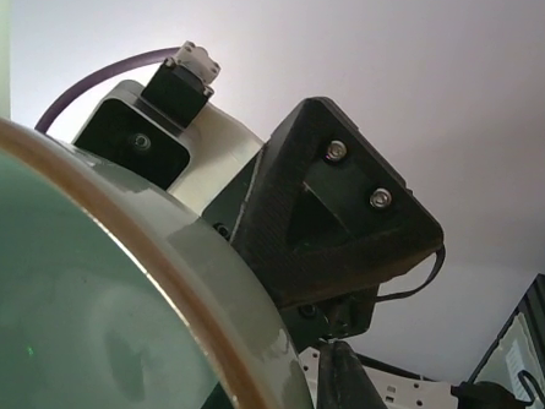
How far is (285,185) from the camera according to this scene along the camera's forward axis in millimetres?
128

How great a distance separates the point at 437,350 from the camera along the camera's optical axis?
2.787ft

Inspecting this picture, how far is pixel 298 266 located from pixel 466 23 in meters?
0.596

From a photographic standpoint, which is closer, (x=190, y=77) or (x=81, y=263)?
(x=81, y=263)

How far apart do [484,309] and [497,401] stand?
333 millimetres

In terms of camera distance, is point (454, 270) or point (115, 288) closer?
point (115, 288)

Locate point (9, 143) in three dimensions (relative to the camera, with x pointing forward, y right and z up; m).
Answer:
(0.064, -0.035, 0.008)

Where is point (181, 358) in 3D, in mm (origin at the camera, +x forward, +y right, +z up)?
(117, -22, -37)

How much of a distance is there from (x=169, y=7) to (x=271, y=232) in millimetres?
667

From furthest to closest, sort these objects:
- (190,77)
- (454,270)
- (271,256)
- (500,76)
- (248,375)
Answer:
1. (454,270)
2. (500,76)
3. (190,77)
4. (271,256)
5. (248,375)

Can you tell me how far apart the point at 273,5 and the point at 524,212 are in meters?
0.468

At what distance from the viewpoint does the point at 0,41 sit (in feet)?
3.197

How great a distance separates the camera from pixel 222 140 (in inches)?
8.03

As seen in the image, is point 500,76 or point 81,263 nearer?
point 81,263

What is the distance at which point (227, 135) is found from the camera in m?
0.204

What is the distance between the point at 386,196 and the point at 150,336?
0.267 ft

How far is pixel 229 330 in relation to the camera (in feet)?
0.195

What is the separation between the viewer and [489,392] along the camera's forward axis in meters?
0.483

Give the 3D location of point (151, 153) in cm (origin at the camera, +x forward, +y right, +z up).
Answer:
(19.7, -4.9, 2.1)

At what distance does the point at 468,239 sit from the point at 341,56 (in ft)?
1.119

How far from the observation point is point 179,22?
27.55 inches

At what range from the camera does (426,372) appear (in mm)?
876

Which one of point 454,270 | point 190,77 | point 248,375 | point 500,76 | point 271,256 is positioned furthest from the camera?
point 454,270
